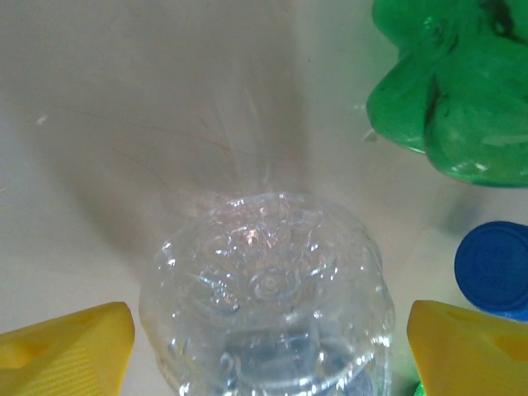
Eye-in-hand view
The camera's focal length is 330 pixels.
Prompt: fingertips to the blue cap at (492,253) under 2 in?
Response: No

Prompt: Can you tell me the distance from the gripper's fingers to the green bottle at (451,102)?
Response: 2.8 in

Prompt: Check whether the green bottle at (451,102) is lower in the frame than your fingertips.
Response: No

